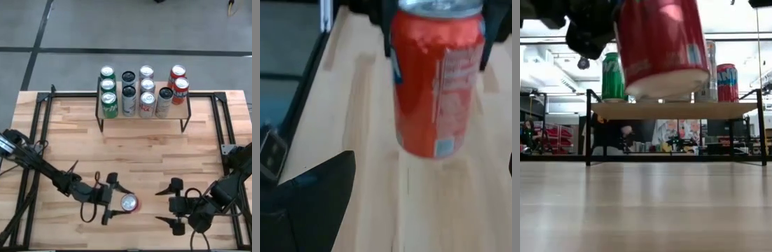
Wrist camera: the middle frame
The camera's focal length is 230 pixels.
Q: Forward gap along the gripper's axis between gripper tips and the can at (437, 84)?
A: Approx. 5.4 centimetres.
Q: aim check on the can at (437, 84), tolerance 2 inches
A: Yes
